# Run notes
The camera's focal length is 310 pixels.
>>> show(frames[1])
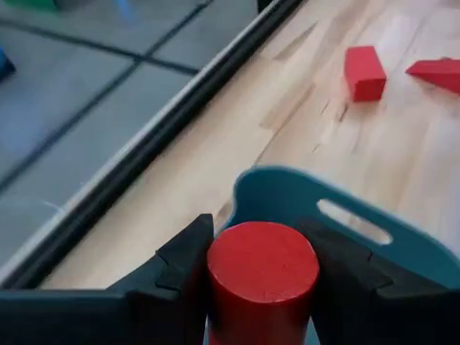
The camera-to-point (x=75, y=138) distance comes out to 5 feet.
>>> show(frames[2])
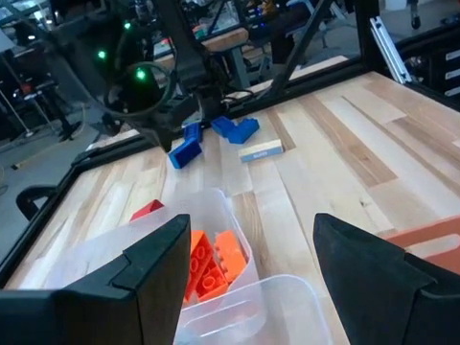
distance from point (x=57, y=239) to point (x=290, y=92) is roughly 2 feet
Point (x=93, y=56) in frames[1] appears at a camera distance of 7 feet.
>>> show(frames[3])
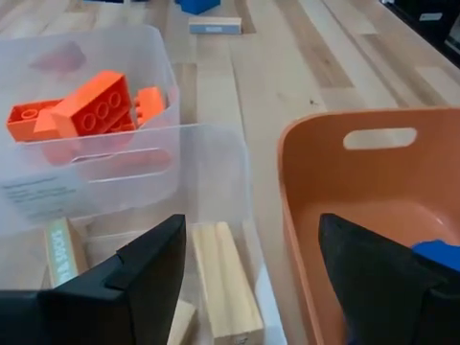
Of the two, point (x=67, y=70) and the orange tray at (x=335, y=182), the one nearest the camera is the orange tray at (x=335, y=182).
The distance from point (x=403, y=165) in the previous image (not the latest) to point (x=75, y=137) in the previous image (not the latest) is 14 feet.
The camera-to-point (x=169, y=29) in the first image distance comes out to 7 feet.
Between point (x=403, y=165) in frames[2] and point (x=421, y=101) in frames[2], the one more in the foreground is point (x=403, y=165) in frames[2].
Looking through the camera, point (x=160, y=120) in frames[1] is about 1 foot away.
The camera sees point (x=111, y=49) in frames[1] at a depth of 7 feet.
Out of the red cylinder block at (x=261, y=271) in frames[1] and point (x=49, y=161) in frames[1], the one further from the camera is point (x=49, y=161) in frames[1].
